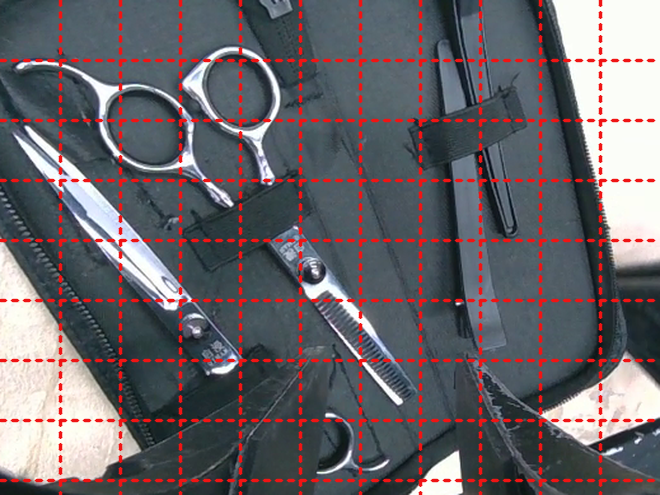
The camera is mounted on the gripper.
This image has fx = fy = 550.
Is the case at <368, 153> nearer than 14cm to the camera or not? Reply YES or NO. NO
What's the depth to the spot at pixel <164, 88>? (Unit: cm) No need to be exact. 18cm
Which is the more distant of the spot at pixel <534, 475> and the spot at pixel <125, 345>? the spot at pixel <125, 345>
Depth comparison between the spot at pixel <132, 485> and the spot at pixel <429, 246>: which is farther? the spot at pixel <429, 246>
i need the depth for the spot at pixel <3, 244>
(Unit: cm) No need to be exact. 17cm
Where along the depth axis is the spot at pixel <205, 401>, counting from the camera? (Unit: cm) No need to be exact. 19cm
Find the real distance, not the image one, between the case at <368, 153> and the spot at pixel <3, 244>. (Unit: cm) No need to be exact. 11cm
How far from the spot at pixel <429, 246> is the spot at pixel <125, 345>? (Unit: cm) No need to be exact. 11cm
